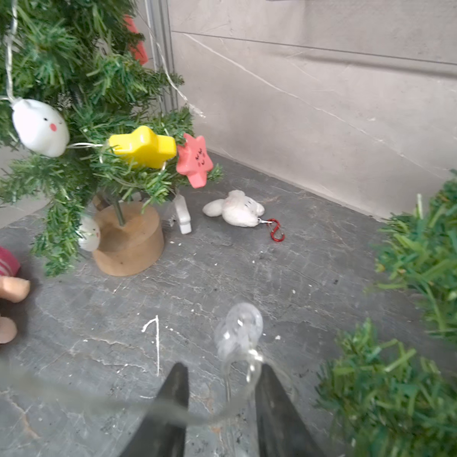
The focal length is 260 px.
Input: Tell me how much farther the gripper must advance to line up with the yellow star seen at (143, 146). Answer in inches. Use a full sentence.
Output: Depth-wise, along the approach, the yellow star seen at (143, 146) lies in front of the fingers by 6.3 in.
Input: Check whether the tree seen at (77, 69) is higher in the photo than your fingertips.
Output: Yes.
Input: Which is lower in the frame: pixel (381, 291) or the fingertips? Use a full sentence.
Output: In the frame, the fingertips appear lower than pixel (381, 291).
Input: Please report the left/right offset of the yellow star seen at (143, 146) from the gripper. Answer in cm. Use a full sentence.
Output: Lining my fingers up with the yellow star seen at (143, 146) takes a sideways move of 7.1 cm to the left.
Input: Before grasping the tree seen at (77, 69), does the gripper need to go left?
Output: yes
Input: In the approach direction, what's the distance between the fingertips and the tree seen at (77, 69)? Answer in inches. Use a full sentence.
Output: Looking down the gripper's axis, the fingertips are behind the tree seen at (77, 69) by 6.7 in.
